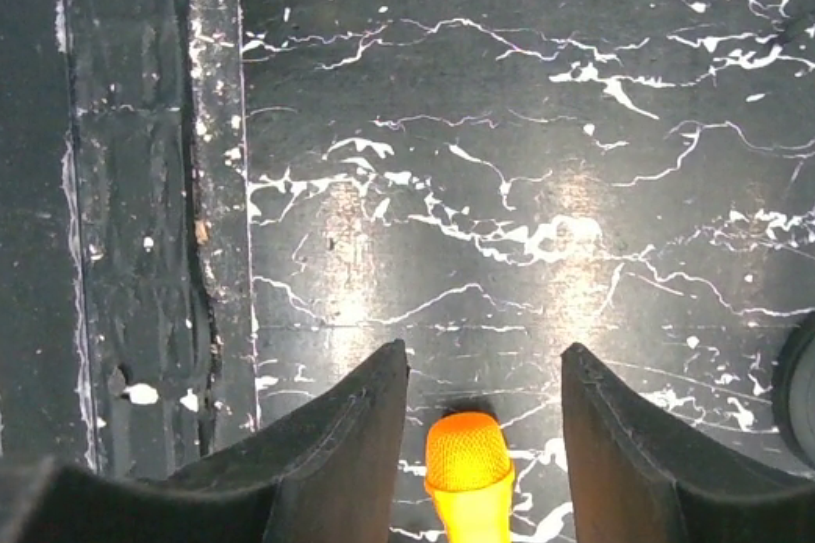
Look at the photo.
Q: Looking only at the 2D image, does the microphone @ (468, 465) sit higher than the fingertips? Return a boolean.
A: false
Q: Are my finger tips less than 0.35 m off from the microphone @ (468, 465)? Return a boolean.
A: true
